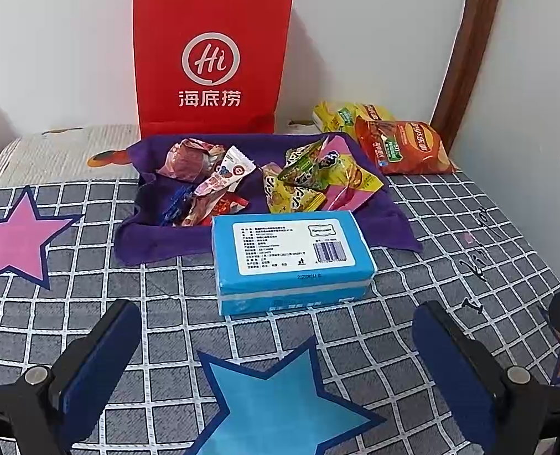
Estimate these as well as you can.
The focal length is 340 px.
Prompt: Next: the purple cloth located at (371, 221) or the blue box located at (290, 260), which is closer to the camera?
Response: The blue box.

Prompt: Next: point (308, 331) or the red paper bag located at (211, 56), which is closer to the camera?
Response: Point (308, 331).

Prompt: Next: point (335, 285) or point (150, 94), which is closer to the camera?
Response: Point (335, 285).

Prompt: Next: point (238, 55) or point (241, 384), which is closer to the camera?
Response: Point (241, 384).

